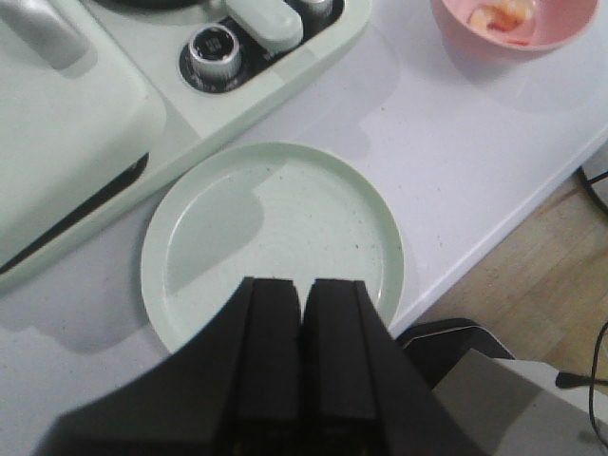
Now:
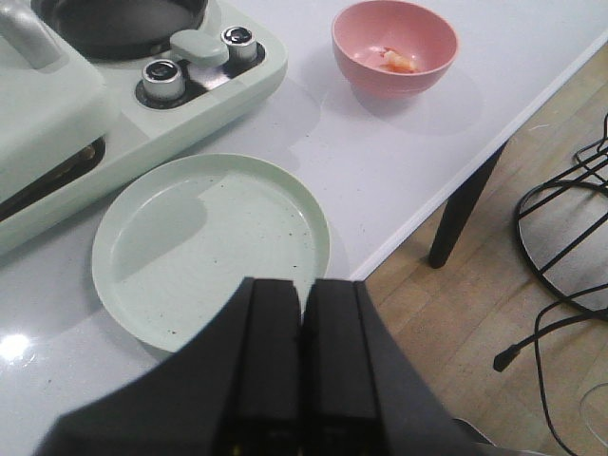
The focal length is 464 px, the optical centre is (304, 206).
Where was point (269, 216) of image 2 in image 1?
[333, 222]
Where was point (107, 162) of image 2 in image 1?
[152, 172]
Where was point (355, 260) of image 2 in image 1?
[427, 283]
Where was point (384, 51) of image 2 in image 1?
out of view
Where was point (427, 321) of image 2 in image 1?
hidden
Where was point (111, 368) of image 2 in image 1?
hidden
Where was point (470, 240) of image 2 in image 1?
hidden
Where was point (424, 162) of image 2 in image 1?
[521, 154]
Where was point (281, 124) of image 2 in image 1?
[352, 89]
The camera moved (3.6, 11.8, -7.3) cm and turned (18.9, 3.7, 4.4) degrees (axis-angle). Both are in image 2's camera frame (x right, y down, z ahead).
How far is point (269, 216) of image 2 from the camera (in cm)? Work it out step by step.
In image 1: (333, 222)
Lens distortion: small
Without the rotation = (333, 222) rotated by (-18.9, -3.7, -4.4) degrees = (311, 381)
Shift in y = 381 − 216 = 165 px
Pixels from centre = 381 − 206 = 175 px
Depth = (focal length × move down − pixels from centre × move ahead) ÷ shift = (464 × 11.8 − 175 × (-7.3)) ÷ 165 = (5475.2 − (-1277.5)) ÷ 165 = 6752.7 ÷ 165 = 40.9 cm
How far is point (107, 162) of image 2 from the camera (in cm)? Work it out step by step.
In image 1: (152, 172)
Lens distortion: small
Without the rotation = (152, 172) rotated by (-18.9, -3.7, -4.4) degrees = (115, 343)
Shift in y = 343 − 162 = 181 px
Pixels from centre = 343 − 206 = 137 px
Depth = (focal length × move down − pixels from centre × move ahead) ÷ shift = (464 × 11.8 − 137 × (-7.3)) ÷ 181 = (5475.2 − (-1000.1)) ÷ 181 = 6475.3 ÷ 181 = 35.8 cm
